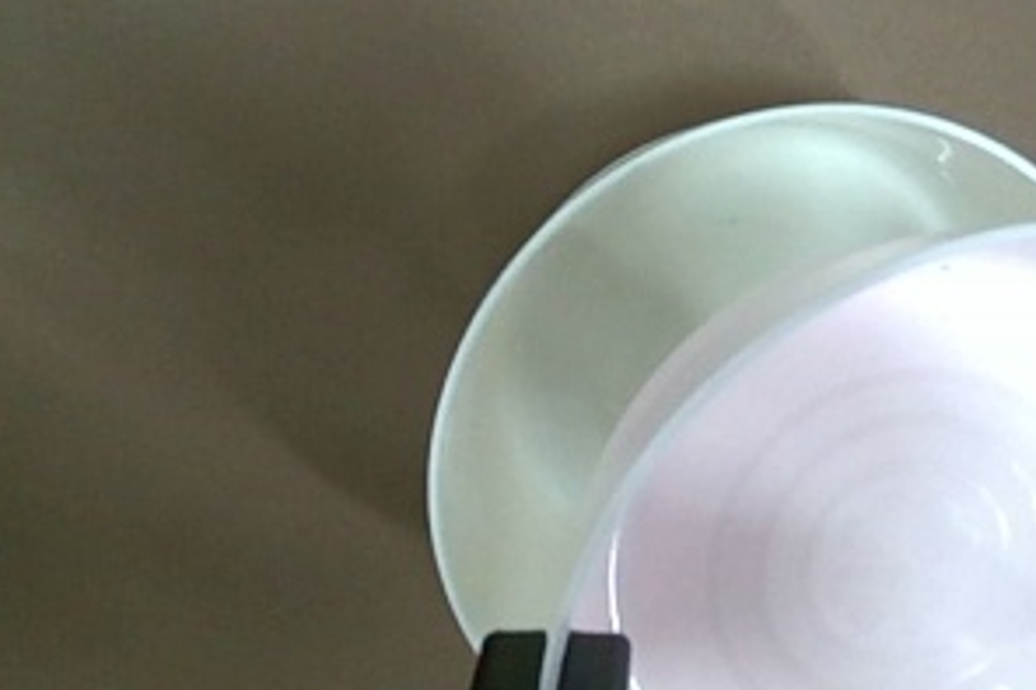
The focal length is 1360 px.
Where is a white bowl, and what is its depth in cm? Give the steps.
Position in the image: (663, 309)
Endpoints: (427, 515), (935, 119)
Span in the image = √((935 - 427)² + (515 - 119)²) = 644 px
Actual span ≈ 11.7 cm
Depth = focal length × actual span / span in the image = 1360 × 11.7 / 644 = 24.7 cm
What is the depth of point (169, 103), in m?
0.230
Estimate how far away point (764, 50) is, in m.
0.244
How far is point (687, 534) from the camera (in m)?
0.189
